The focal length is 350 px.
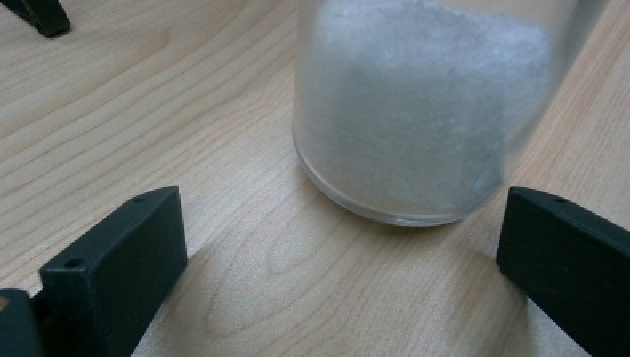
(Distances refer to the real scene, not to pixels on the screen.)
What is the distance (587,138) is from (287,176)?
0.462 feet

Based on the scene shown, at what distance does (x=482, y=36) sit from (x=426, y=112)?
20 mm

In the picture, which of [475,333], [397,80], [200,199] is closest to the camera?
[397,80]

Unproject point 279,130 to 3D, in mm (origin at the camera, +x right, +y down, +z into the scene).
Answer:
(-17, -22, 160)

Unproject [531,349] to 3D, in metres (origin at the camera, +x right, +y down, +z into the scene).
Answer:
(0.056, 0.044, 0.090)

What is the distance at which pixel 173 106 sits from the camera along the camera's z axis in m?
0.17

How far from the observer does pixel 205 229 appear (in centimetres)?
12.9

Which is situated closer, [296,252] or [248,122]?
[296,252]

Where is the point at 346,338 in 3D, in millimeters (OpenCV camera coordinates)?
(10, 50, 108)

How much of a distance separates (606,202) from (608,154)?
1.11 inches

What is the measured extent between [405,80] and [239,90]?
0.11m

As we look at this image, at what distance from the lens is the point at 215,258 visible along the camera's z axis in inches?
4.82

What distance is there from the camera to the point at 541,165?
0.15m

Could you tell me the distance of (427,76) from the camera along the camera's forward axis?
80 mm

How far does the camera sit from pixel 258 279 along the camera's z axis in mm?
119

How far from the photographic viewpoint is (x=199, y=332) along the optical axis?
108 millimetres

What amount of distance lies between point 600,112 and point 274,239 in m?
0.17

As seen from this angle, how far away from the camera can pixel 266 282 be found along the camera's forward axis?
118 mm

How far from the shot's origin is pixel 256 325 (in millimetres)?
110

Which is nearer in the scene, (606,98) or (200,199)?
(200,199)

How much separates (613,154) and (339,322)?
14.5 cm

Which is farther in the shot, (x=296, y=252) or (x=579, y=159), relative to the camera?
(x=579, y=159)

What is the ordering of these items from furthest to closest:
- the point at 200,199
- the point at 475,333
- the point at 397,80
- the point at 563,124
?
the point at 563,124, the point at 200,199, the point at 475,333, the point at 397,80
